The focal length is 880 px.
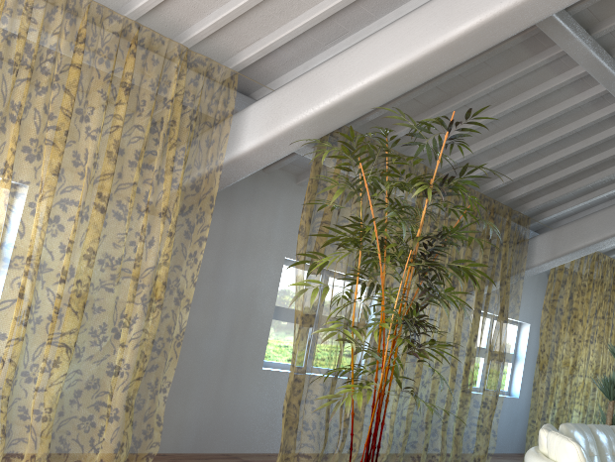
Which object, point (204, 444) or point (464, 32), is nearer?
point (464, 32)

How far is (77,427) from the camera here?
31.1 feet

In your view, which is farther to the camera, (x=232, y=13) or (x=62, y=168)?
(x=62, y=168)

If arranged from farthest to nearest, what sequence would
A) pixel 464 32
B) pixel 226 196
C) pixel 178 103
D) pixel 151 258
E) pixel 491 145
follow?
pixel 178 103, pixel 151 258, pixel 491 145, pixel 226 196, pixel 464 32

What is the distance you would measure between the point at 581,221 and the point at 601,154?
934 mm

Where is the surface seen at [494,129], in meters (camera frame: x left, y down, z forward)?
(-1.56, -0.84, 7.19)

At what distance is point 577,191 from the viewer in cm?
879

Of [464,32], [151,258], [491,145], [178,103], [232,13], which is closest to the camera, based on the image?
[464,32]

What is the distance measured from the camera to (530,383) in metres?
11.1

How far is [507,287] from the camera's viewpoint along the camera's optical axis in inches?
608

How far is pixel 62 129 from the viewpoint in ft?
54.2

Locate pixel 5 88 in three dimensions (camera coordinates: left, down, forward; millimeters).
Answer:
(3460, -1641, 10329)

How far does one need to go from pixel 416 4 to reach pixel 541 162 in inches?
120

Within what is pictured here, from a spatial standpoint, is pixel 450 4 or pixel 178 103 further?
pixel 178 103

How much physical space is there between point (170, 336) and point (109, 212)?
4.85 ft

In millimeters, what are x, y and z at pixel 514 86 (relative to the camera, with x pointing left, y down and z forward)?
(-1581, -1101, 6576)

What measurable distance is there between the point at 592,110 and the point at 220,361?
3.66 metres

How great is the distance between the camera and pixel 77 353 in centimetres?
926

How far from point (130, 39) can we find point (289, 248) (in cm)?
427

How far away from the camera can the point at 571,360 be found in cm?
1956

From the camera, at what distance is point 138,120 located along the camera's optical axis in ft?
33.9

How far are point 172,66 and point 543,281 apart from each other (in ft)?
17.5

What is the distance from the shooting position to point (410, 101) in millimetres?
6539
